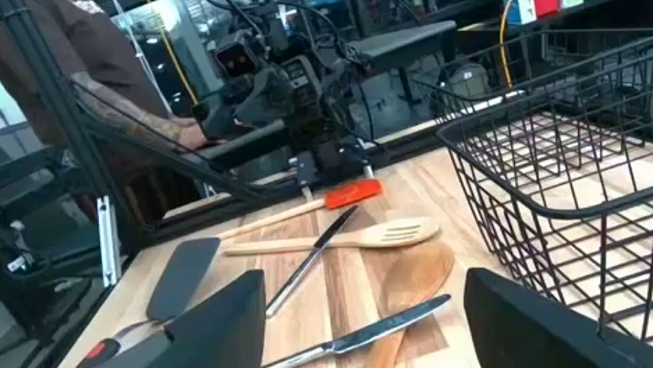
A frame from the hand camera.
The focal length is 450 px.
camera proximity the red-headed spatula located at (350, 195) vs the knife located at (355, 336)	the knife
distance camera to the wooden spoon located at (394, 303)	382 mm
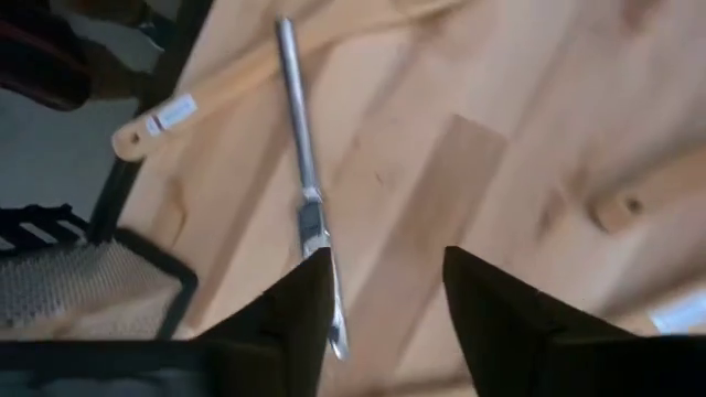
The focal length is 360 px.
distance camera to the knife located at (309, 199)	240 mm
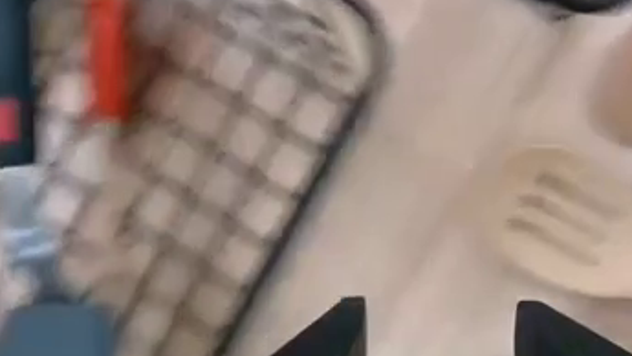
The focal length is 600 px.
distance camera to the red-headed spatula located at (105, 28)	308 mm
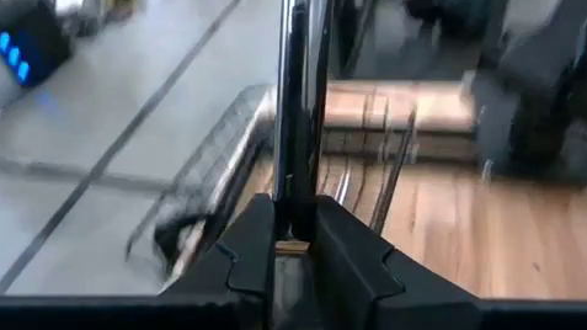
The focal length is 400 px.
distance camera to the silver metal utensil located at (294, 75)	94 mm
